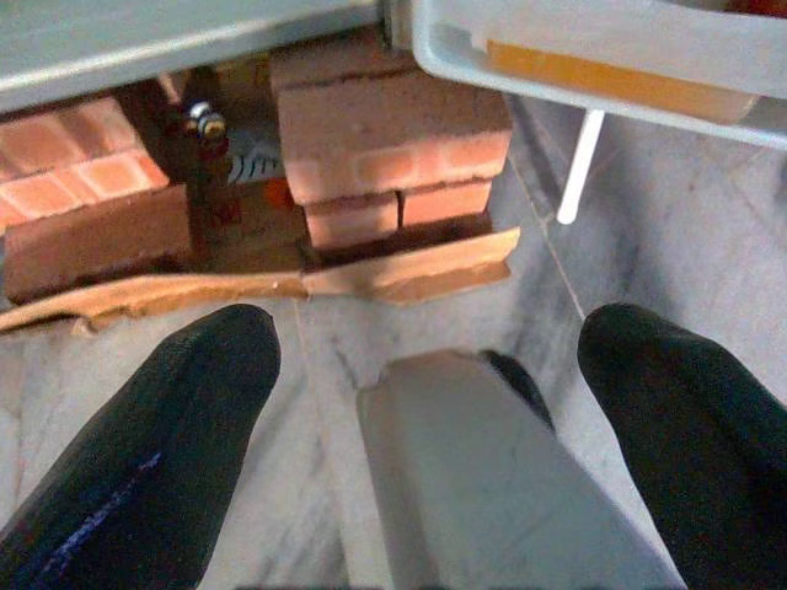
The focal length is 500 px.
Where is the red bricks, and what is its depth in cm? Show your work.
Pixel: (386, 140)
Endpoints: (282, 148), (508, 115)
Span in the image = √((508 − 282)² + (148 − 115)²) = 228 px
Real span ≈ 20.4 cm
Depth = focal length × real span ÷ span in the image = 500 × 20.4 ÷ 228 = 44.7 cm
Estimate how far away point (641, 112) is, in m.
0.310
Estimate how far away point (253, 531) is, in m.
0.494
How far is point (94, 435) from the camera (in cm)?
6.2
